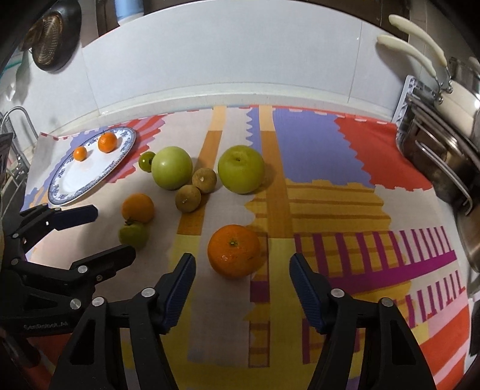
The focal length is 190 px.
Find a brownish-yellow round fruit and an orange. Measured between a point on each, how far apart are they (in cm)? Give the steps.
Brownish-yellow round fruit: at (189, 196), depth ≈ 17.3 cm
Orange: at (234, 247), depth ≈ 12.7 cm
Difference in the image plane ≈ 5.9 cm
Depth difference = 17.3 − 12.7 = 4.6 cm
Distance = √(difference in the image plane² + depth difference²) = √(5.9² + 4.6²) = 7.5 cm
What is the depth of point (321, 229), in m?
0.172
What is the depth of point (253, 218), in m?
0.182
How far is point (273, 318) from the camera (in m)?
0.122
